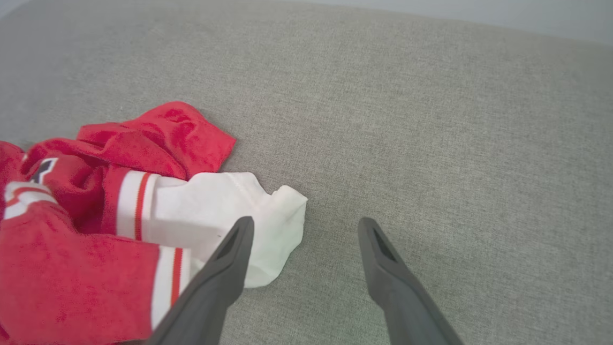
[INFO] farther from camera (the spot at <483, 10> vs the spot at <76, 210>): the spot at <483, 10>
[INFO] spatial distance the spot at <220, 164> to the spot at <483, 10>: 17.5 inches
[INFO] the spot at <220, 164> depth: 8.0 inches
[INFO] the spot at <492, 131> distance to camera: 8.0 inches
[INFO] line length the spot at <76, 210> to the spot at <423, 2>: 19.5 inches
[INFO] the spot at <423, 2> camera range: 16.1 inches
